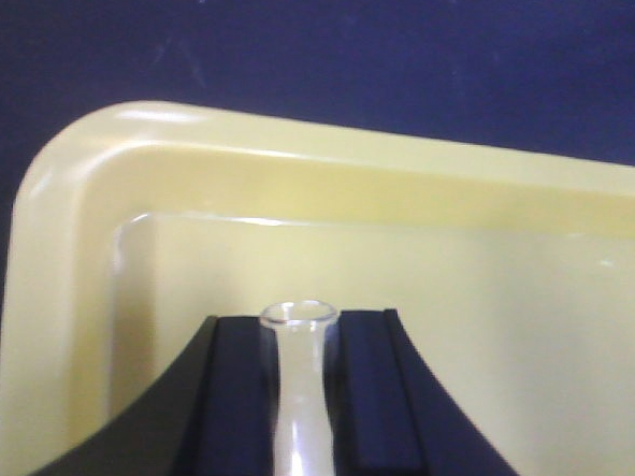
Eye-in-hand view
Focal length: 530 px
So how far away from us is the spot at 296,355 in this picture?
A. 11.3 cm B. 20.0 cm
A.

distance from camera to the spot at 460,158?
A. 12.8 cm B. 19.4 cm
B.

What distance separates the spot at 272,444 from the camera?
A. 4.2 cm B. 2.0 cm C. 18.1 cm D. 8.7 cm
D.

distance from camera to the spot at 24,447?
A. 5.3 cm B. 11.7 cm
B.

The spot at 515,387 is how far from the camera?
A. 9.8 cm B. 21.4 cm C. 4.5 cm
B.

